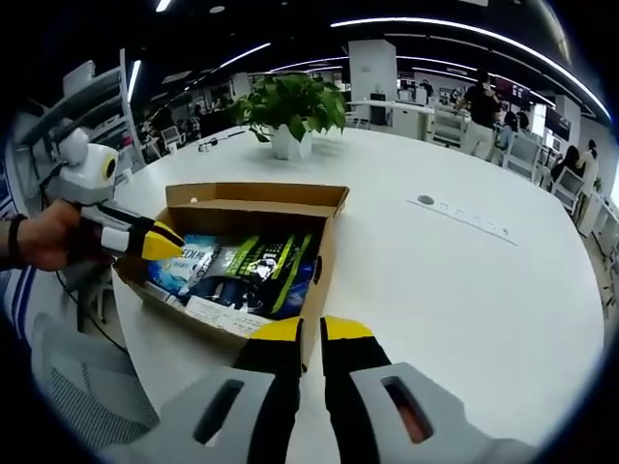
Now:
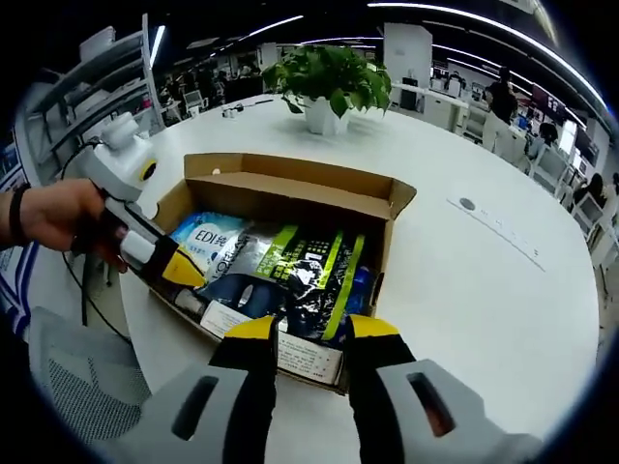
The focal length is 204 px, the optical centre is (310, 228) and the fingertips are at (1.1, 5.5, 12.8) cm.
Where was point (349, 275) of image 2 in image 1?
[295, 264]
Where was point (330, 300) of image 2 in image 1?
[281, 286]
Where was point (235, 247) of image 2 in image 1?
[211, 258]
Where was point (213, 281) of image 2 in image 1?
[194, 285]
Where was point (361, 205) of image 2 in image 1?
[308, 210]
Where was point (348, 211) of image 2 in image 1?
[295, 215]
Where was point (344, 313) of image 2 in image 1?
[291, 295]
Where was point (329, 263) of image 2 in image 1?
[281, 259]
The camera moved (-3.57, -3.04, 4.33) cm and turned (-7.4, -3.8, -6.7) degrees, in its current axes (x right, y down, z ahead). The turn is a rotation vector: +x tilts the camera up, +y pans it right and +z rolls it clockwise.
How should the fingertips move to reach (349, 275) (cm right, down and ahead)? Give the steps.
Same point in image 1: (295, 264)
Lens distortion: small
Corrected for the turn = (295, 264) rotated by (7.4, 3.8, 6.7) degrees = (306, 236)
Disparity in x = 306 - 349 = -43 px
Pixels from centre = 306 - 310 = -4 px
Depth = (focal length · move right - pixels from centre · move ahead) / disparity = (204 · (-3.57) - (-4) · 4.33) / (-43) = (-728.28 - (-17.32)) / (-43) = -710.96 / (-43) = 16.5 cm
Right of the camera ≈ 3.3 cm
Down from the camera ≈ 3.9 cm
Offset = (right, down, depth) - fingertips = (3.3, 3.9, 16.5) - (1.1, 5.5, 12.8) = (2.2, -1.6, 3.7) cm
Between the fingers? no
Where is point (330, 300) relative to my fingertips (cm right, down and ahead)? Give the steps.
Same point in image 1: (281, 286)
Lens distortion: small
Corrected for the turn = (281, 286) rotated by (7.4, 3.8, 6.7) degrees = (290, 255)
Disparity in y = 255 - 300 = -45 px
Pixels from centre = 255 - 228 = 27 px
Depth = (focal length · move down - pixels from centre · move ahead) / disparity = (204 · (-3.04) - 27 · 4.33) / (-45) = (-620.16 - 116.91) / (-45) = -737.07 / (-45) = 16.4 cm
Right of the camera ≈ 1.7 cm
Down from the camera ≈ 6.0 cm
Offset = (right, down, depth) - fingertips = (1.7, 6.0, 16.4) - (1.1, 5.5, 12.8) = (0.6, 0.5, 3.6) cm
Between the fingers? no
